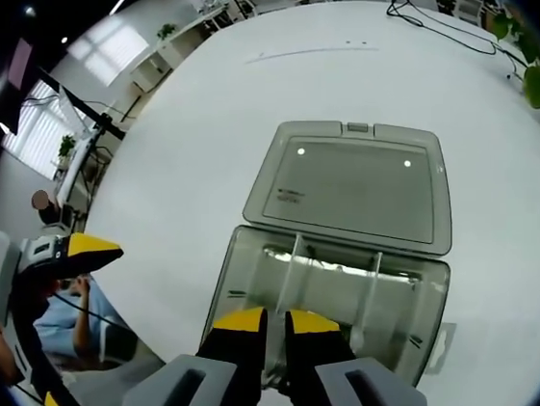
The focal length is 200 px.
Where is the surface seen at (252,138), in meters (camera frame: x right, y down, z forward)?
(-0.023, -0.087, 0.263)

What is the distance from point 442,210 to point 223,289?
0.181 meters

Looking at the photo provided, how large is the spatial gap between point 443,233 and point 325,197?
0.099 metres

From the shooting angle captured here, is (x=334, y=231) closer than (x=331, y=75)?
Yes

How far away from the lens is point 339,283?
0.498 feet

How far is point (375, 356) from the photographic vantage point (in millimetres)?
112

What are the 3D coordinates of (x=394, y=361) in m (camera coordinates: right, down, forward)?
(0.100, 0.125, 0.103)

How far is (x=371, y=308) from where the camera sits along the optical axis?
132mm

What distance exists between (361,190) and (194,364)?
6.20 inches

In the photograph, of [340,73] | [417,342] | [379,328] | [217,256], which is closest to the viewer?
[417,342]

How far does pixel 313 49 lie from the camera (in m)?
0.322

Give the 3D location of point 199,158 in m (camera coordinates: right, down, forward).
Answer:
(-0.107, -0.068, 0.292)

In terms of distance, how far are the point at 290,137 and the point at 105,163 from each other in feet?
10.914

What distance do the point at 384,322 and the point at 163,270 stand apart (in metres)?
0.260

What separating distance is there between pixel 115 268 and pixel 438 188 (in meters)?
0.482

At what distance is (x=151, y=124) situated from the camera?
0.461 m

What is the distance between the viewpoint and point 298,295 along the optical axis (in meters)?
0.160

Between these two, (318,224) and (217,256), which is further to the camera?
(217,256)

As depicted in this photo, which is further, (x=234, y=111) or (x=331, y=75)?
(x=234, y=111)

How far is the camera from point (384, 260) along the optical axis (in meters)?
0.125

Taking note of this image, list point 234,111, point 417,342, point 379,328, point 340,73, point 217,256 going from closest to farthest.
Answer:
point 417,342
point 379,328
point 217,256
point 340,73
point 234,111

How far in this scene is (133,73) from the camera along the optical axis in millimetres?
2989

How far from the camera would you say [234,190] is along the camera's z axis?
0.777 feet
